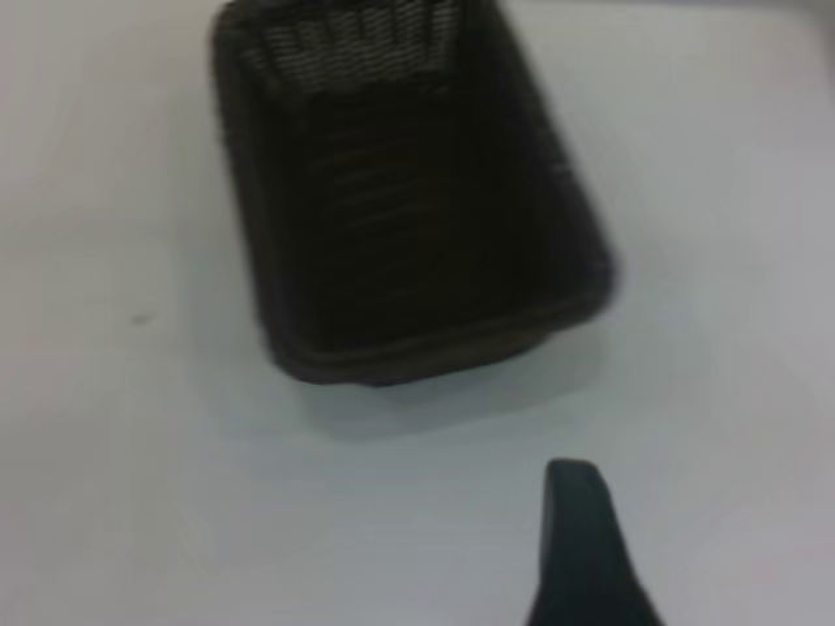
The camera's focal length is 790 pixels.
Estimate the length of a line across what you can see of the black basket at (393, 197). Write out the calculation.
True span ≈ 18.9 cm
Edges: (238, 207), (561, 143)
Span in pixels = sqrt((561 - 238)^2 + (207 - 143)^2) = 329 px
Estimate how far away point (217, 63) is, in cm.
50.8
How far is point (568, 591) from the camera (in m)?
0.09
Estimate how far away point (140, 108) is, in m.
0.63
